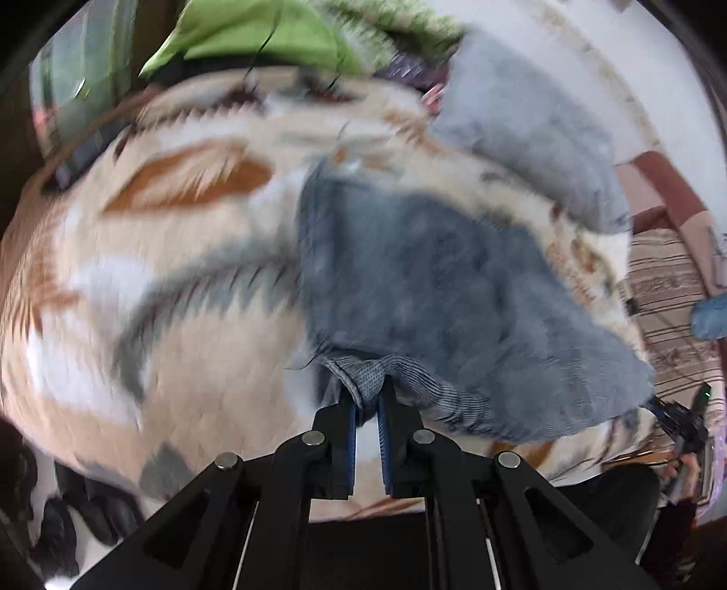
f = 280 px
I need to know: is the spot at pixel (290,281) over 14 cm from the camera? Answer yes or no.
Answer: yes
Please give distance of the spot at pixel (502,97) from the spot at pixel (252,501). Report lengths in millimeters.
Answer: 684 mm
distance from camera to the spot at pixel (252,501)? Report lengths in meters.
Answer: 0.062 m
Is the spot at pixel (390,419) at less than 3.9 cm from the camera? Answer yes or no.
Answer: no
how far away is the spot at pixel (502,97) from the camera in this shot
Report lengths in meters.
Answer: 0.397 m
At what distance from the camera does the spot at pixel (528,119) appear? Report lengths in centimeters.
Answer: 40.9 cm
